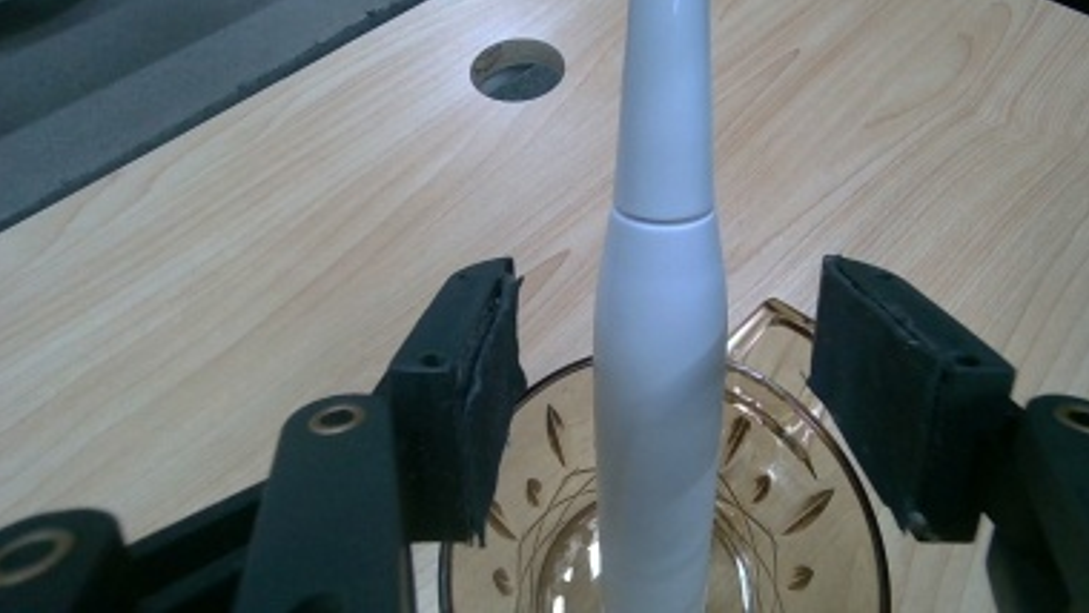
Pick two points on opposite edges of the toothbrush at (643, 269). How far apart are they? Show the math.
Actual size ≈ 1.6 cm
Opposite edges: (600, 269), (723, 269)
Size in the image = 723 - 600 = 123 px
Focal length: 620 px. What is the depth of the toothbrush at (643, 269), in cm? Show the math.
Depth = focal length × actual size / size in the image = 620 × 1.6 / 123 = 8.1 cm
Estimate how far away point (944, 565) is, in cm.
19.3
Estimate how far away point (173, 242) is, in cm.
26.5
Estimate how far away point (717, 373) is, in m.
0.088
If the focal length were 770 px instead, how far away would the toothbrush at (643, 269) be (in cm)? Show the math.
Depth = focal length × actual size / size in the image = 770 × 1.6 / 123 = 10.0 cm
